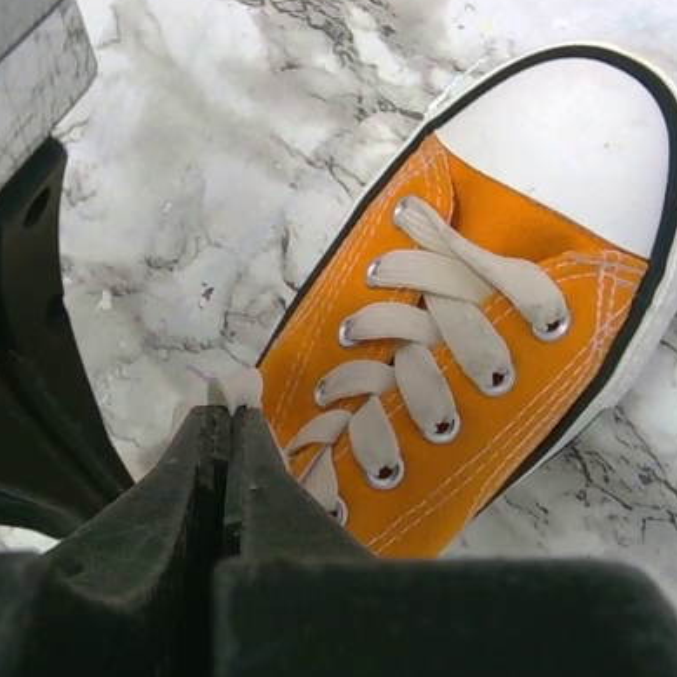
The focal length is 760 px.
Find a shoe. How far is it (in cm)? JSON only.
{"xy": [484, 308], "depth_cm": 17.5}
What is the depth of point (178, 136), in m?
0.29
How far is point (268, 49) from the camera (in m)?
0.27
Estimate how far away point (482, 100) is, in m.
0.19
